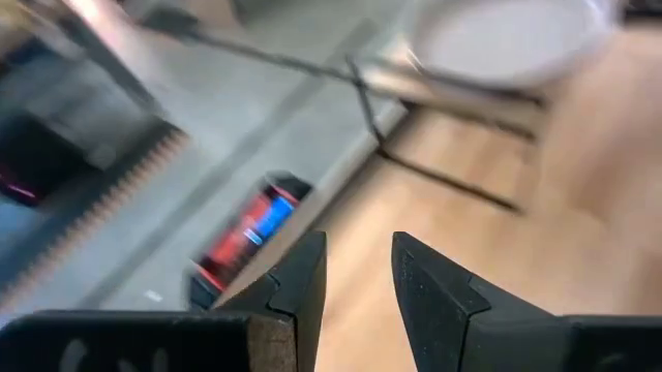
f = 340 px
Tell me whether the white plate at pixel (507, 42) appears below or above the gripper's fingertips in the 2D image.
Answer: above
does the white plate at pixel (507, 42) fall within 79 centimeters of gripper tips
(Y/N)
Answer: Y
